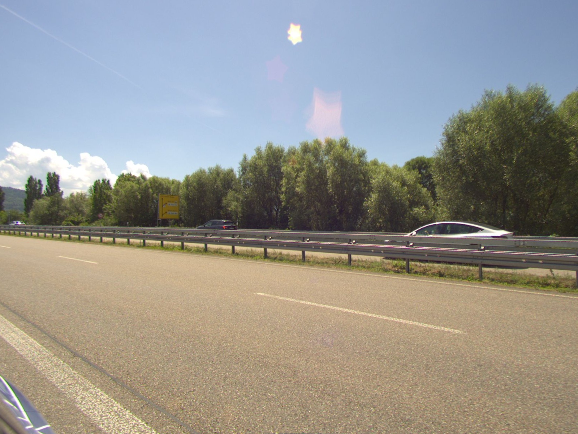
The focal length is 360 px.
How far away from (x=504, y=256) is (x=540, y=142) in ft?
62.1

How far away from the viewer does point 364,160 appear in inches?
1329

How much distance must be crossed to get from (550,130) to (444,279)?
22.6m

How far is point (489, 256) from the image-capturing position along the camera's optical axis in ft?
28.8

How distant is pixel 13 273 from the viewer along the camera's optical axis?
1048 cm

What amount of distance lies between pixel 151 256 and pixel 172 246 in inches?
215

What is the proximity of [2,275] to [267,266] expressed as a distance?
738 centimetres

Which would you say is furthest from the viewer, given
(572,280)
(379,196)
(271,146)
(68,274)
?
(271,146)

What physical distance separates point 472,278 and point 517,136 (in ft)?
67.2

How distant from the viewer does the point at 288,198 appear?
3443cm

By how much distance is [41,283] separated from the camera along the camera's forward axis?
878 centimetres

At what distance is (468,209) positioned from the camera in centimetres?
3064

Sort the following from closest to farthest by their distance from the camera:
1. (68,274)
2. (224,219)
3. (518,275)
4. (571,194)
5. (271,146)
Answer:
1. (518,275)
2. (68,274)
3. (571,194)
4. (271,146)
5. (224,219)

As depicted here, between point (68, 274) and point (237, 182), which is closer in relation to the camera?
point (68, 274)

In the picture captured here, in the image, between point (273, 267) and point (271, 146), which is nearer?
point (273, 267)

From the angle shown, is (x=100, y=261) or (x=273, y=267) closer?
(x=273, y=267)

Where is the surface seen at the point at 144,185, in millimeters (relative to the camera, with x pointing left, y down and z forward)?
(23893, -5111, 60330)

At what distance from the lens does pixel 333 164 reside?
3188 centimetres

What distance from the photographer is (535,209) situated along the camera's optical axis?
27.4 metres

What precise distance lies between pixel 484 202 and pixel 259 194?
844 inches

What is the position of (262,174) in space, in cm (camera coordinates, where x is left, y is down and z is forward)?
(282, -436, 3796)

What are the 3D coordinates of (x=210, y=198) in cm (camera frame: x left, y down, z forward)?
(1039, -238, 4829)

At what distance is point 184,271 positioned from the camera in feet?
35.2
